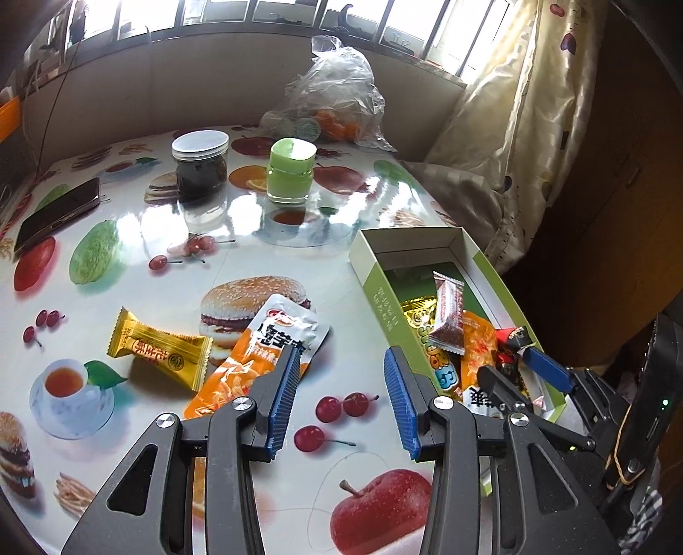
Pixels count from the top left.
### Estimate depth: the fruit-print table located at (128, 265). I need it in centimeters. Round it.
19

### Find the depth of the orange-and-silver pouch located at (256, 354). I need it in centimeters. Round it.
17

### Tell me if the white lid located at (200, 144) is farther away than the yellow candy located at (160, 350). Reply YES or NO.
YES

### Estimate the camera's range to the green jar located at (290, 171). I need it in centimeters. Round it.
25

### What's the distance from my viewpoint to the green-rimmed white box located at (376, 295) in centimeters? Round it.
22

